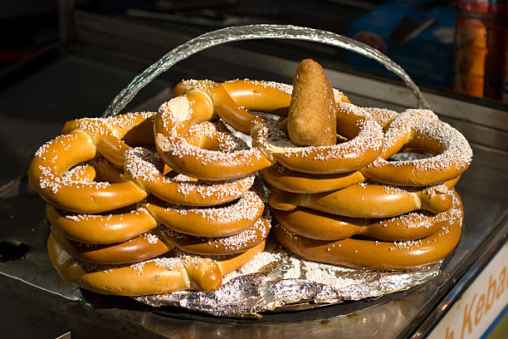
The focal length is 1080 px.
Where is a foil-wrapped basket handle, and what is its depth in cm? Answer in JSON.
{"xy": [256, 35], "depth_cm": 91.7}
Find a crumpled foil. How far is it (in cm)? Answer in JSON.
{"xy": [289, 285], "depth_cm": 87.4}
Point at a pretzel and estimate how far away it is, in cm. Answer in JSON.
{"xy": [116, 152], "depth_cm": 87.8}
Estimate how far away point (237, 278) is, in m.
0.883
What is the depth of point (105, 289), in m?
0.858
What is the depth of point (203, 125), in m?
0.898
